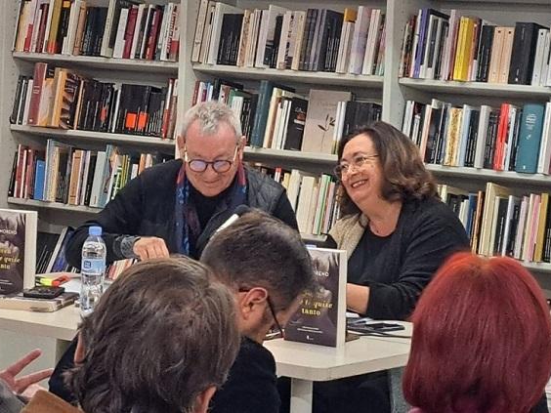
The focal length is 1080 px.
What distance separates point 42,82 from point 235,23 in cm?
110

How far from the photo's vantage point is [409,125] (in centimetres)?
439

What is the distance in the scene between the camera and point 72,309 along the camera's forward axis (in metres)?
3.07

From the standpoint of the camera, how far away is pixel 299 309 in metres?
2.77

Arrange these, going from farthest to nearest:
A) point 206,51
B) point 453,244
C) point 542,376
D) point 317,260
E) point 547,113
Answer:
point 206,51 > point 547,113 > point 453,244 > point 317,260 > point 542,376

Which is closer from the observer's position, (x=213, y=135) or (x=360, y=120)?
(x=213, y=135)

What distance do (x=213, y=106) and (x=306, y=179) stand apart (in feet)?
3.99

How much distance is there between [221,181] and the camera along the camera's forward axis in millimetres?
3437

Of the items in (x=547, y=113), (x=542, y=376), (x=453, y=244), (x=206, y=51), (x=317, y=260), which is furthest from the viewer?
(x=206, y=51)

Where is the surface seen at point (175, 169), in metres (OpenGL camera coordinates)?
(-0.33, 0.12, -3.61)

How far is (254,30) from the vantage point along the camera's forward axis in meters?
4.71

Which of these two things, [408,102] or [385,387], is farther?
[408,102]

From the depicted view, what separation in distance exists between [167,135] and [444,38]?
1.37m

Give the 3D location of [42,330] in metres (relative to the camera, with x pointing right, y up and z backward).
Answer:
(-0.61, -0.33, -2.84)

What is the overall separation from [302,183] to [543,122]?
108 cm

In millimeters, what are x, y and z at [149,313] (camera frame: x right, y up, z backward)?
(-163, -140, -1402)

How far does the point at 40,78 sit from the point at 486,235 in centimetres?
235

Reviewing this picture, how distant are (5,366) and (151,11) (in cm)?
200

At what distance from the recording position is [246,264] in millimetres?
2173

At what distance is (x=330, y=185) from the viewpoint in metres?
4.56

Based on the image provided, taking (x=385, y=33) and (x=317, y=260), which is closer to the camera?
(x=317, y=260)

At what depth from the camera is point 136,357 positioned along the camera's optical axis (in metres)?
1.37

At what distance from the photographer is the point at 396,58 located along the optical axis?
4.36 m
